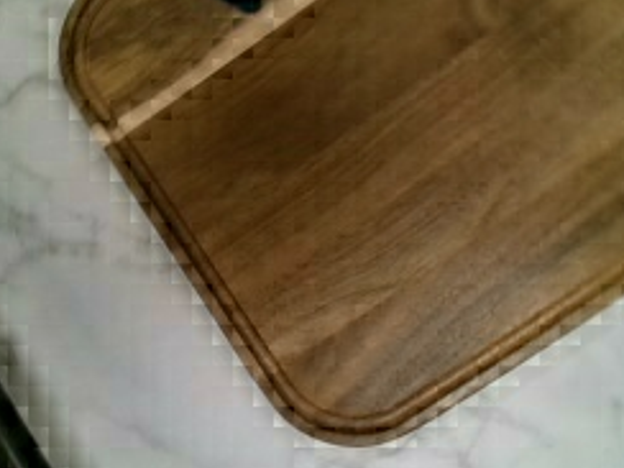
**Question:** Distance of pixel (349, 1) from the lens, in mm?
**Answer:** 437 millimetres

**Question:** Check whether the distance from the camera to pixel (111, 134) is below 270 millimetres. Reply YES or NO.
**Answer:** NO

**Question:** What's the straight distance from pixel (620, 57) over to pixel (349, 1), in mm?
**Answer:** 148 millimetres

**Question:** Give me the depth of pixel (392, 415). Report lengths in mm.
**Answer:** 413 millimetres

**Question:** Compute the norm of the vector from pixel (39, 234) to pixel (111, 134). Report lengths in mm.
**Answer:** 72 millimetres

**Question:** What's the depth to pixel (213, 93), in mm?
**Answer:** 441 millimetres

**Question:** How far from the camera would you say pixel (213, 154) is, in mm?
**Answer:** 438 millimetres

